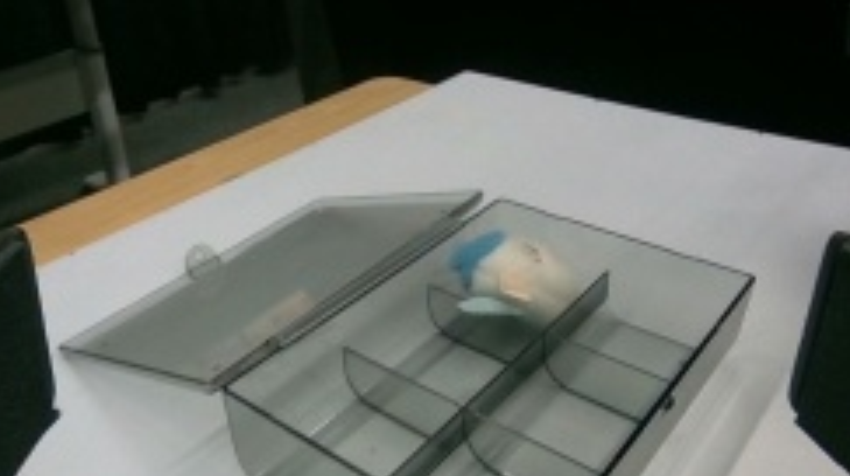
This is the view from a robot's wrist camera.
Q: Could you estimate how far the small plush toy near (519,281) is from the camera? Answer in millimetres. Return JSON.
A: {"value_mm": 318}
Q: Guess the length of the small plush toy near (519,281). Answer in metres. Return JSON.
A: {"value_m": 0.055}
